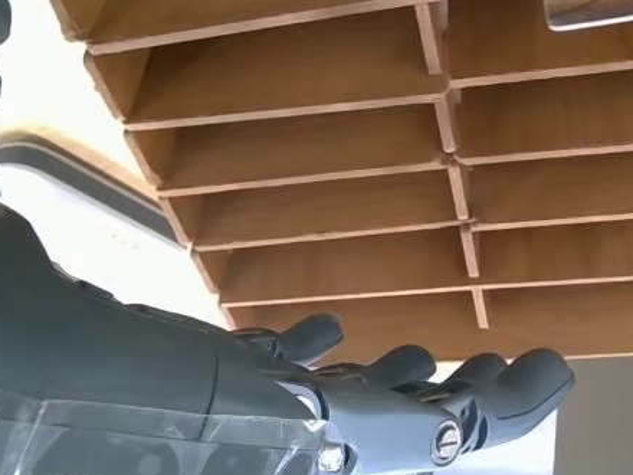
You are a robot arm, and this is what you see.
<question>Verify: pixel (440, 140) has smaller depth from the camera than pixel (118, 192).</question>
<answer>Yep.</answer>
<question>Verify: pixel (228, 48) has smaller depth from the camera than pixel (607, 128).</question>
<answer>Nope.</answer>
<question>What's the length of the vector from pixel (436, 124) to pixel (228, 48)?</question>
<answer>~7.4 centimeters.</answer>
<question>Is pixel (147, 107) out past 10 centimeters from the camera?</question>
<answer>Yep.</answer>
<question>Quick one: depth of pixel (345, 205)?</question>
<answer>~22.4 centimeters.</answer>
